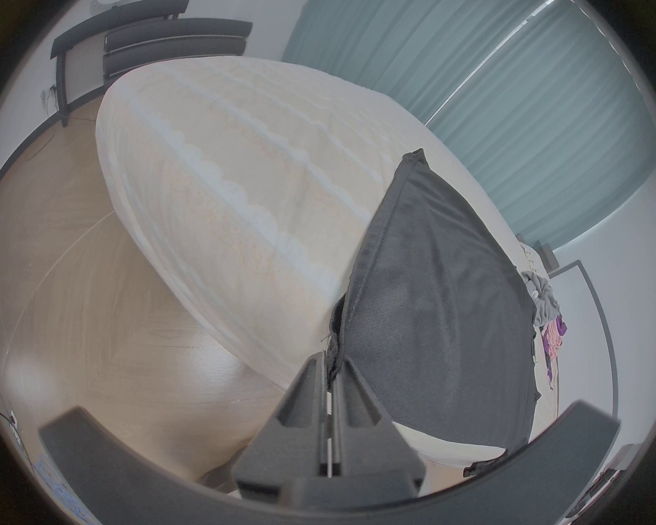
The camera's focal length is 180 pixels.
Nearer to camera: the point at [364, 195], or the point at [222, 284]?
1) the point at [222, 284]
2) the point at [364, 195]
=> 1
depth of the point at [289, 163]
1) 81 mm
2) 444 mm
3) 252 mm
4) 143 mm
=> 4
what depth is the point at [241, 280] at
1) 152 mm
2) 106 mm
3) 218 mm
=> 2
